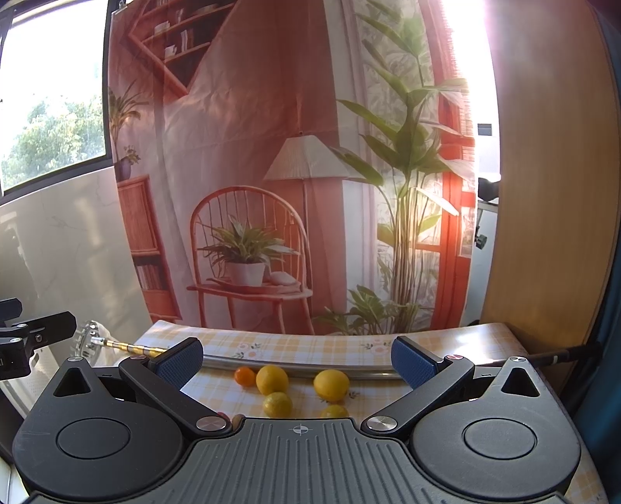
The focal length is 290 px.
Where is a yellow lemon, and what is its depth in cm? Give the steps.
Location: (276, 404)
Opposite edges: (262, 404), (292, 404)
Span in pixels = 292 - 262 = 30 px
Physical span ~ 4.6 cm
Distance = focal length * physical span / span in pixels = 290 * 4.6 / 30 = 44.5 cm
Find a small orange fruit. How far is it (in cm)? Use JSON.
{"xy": [244, 377], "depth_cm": 49.9}
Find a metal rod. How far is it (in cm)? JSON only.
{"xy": [384, 371], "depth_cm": 47.8}
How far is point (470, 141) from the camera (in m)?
0.620
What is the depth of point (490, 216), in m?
0.832
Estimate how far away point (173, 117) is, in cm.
78.4
